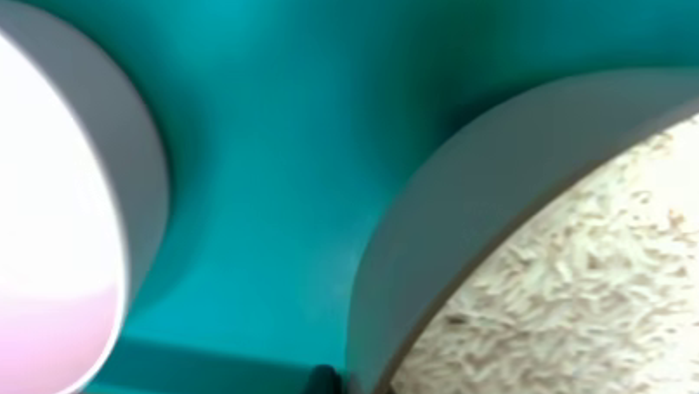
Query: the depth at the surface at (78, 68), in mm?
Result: 139 mm
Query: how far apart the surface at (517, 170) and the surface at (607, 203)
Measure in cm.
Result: 5.5 cm
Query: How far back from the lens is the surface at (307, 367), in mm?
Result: 193 mm
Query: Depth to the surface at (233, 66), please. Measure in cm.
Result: 15.9 cm
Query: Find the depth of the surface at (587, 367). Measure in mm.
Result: 129 mm
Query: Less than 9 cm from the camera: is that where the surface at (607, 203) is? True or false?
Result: False
